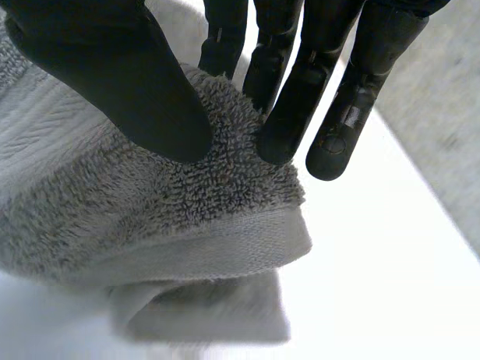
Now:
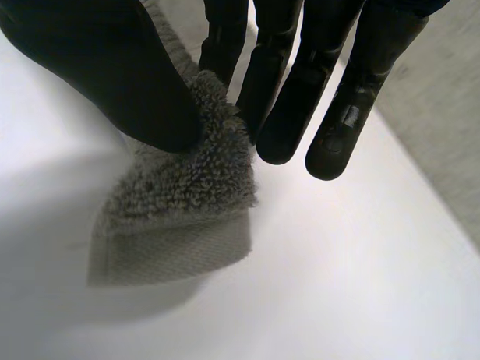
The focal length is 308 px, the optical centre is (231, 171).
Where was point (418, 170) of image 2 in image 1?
[466, 244]
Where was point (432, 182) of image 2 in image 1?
out of view
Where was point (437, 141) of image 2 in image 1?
out of view
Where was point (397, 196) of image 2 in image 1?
[445, 278]
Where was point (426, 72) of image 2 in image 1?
[478, 145]
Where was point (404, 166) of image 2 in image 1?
[452, 241]
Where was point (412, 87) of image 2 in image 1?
[462, 159]
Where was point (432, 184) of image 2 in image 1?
out of view
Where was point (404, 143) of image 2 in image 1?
[451, 214]
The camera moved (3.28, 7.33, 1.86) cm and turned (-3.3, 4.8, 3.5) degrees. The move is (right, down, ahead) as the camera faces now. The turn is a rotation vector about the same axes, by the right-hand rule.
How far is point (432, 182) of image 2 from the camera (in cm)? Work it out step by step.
In image 1: out of view, so can't triangulate
Depth by eye ~ 55.3 cm
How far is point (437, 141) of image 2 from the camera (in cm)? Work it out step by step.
In image 1: out of view, so can't triangulate
Depth by eye ~ 53.4 cm
